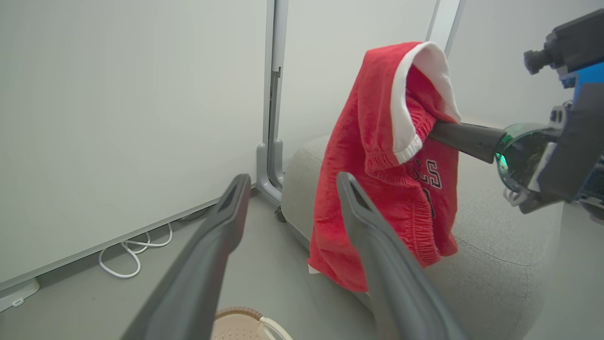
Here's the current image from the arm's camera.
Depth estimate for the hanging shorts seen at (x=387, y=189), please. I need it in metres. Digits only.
0.203
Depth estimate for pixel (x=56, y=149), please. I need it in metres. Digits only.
0.449
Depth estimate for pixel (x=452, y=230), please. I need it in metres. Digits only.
0.368
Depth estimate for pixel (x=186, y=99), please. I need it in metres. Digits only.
0.599
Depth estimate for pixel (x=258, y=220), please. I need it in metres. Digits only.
0.836
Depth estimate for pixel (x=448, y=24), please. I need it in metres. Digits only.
1.191
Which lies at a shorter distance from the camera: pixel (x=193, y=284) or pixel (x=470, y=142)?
pixel (x=193, y=284)
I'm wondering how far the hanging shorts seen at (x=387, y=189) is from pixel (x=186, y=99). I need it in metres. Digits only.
0.579
